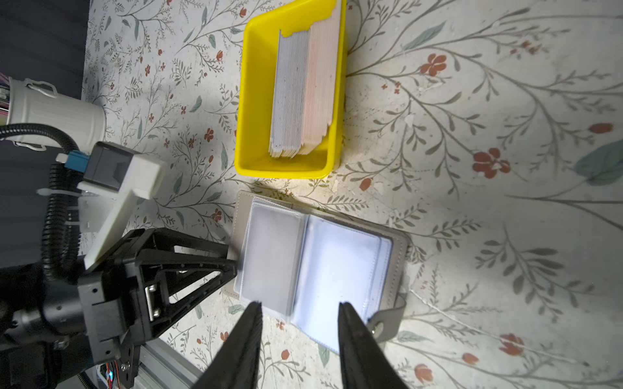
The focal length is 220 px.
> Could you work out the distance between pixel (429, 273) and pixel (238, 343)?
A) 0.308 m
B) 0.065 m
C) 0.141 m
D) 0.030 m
C) 0.141 m
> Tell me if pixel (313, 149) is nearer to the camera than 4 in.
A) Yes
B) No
B) No
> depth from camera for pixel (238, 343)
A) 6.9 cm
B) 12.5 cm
A) 6.9 cm
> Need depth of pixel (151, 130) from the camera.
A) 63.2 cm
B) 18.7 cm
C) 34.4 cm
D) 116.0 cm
C) 34.4 cm
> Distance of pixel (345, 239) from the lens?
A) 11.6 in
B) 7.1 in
B) 7.1 in
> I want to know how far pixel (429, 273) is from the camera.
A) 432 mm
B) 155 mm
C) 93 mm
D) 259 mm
B) 155 mm
